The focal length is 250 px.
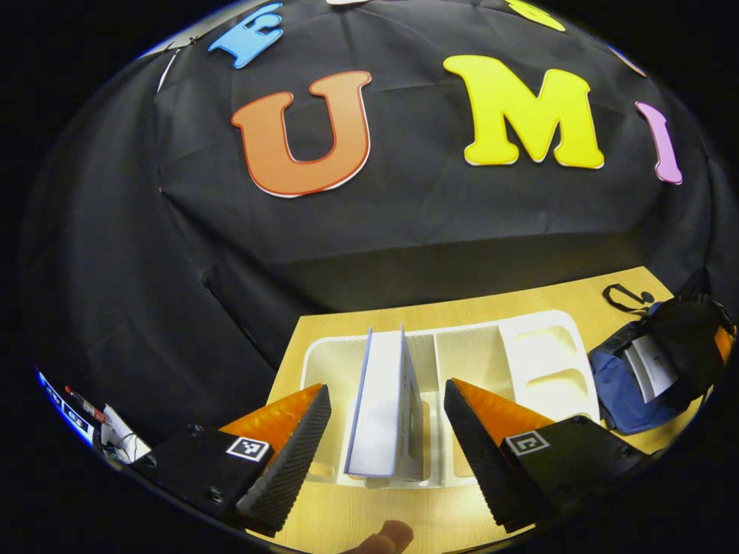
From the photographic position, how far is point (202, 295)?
1.785 ft

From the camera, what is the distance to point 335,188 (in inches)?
17.21

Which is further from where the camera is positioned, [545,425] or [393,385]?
[393,385]

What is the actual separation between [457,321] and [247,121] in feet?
2.222

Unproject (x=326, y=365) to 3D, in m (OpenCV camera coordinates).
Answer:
(-0.062, 0.139, 0.313)

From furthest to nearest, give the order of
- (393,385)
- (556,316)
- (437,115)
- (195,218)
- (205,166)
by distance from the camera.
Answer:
(195,218) → (205,166) → (437,115) → (556,316) → (393,385)

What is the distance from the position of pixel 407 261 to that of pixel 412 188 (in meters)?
0.177

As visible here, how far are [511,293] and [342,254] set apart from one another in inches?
16.89

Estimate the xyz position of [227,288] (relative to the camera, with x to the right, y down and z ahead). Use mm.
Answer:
(-393, 36, 590)

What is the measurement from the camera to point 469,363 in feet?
0.991

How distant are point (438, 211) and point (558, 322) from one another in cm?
31.8

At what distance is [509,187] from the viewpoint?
0.395 m

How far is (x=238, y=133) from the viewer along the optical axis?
0.368 metres

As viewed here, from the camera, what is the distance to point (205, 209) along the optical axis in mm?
464

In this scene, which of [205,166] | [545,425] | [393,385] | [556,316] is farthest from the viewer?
[205,166]

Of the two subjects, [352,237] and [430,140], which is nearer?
[430,140]

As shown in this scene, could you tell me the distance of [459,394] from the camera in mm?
111

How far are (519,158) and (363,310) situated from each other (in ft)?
1.792

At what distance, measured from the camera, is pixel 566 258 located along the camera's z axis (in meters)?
0.462

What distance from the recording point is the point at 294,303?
0.645m

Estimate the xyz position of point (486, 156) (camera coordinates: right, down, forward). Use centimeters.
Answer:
(21.5, -26.1, 36.8)

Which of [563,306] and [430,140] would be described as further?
[563,306]

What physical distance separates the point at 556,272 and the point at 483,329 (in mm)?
421
